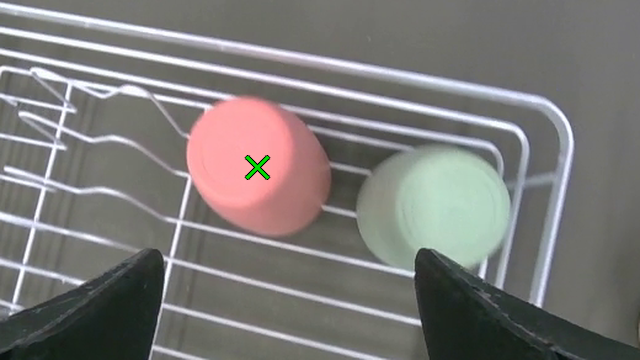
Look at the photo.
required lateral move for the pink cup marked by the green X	left
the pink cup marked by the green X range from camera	0.224 m
